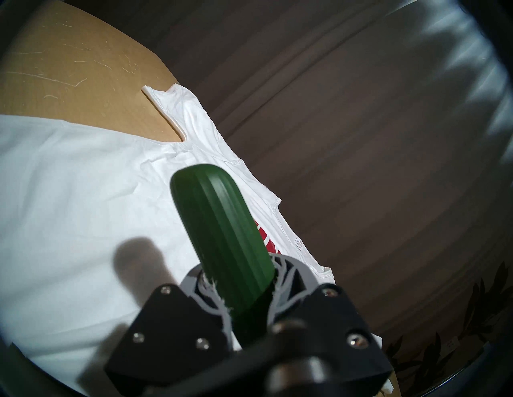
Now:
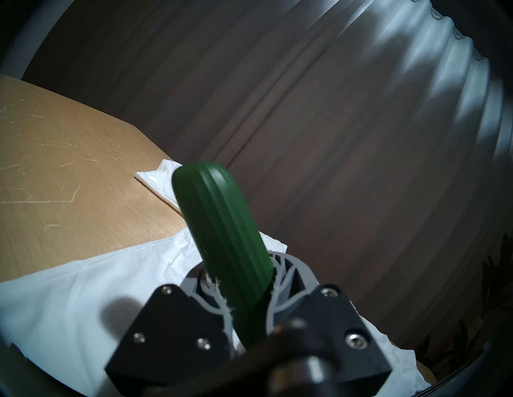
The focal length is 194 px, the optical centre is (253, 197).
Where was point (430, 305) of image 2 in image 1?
[411, 308]
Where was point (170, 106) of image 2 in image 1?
[199, 48]
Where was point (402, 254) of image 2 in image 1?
[397, 248]
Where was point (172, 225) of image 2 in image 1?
[164, 136]
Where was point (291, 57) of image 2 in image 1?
[334, 22]
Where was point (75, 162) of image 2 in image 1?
[89, 62]
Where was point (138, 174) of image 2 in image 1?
[145, 88]
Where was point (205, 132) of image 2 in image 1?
[229, 81]
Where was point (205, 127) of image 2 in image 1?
[230, 76]
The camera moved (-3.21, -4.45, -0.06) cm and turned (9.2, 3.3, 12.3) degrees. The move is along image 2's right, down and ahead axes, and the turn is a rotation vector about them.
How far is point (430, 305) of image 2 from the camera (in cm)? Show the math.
In image 1: (411, 308)
Lens distortion: too large to triangulate
Depth ≈ 92.5 cm
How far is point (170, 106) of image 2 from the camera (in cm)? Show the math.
In image 1: (199, 48)
Lens distortion: too large to triangulate
Depth ≈ 109.4 cm
